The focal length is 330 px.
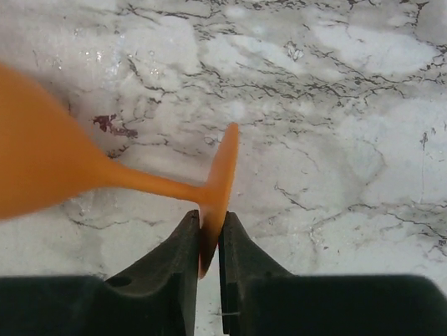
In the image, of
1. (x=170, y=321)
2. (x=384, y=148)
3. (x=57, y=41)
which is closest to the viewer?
(x=170, y=321)

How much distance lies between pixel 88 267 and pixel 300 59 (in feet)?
0.583

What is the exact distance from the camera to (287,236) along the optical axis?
0.206 meters

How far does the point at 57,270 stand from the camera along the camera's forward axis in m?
0.198

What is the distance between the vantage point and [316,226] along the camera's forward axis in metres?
0.206

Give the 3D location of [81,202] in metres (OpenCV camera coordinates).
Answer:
(-0.084, 0.020, 0.193)

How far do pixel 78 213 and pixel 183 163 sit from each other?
2.72 inches

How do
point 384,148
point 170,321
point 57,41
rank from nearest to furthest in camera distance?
point 170,321 < point 57,41 < point 384,148

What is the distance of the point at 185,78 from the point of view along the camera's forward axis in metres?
0.186

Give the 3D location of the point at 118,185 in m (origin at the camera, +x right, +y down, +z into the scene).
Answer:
(-0.056, 0.010, 0.175)

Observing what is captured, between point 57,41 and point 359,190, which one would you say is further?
point 359,190

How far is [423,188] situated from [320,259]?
0.081 meters

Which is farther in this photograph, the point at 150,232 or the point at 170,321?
the point at 150,232

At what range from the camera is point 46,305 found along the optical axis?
0.033 m

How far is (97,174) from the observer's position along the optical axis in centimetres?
16.6

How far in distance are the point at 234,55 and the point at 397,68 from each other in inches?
3.89

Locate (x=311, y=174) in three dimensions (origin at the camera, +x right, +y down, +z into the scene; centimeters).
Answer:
(5.4, 0.4, 20.1)

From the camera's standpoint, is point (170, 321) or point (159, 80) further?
point (159, 80)

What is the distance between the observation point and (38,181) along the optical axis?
14.9 centimetres

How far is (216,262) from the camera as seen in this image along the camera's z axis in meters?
0.204

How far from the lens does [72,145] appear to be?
0.157 metres

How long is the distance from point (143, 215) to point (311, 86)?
0.411 feet

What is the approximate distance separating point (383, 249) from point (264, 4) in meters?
0.170
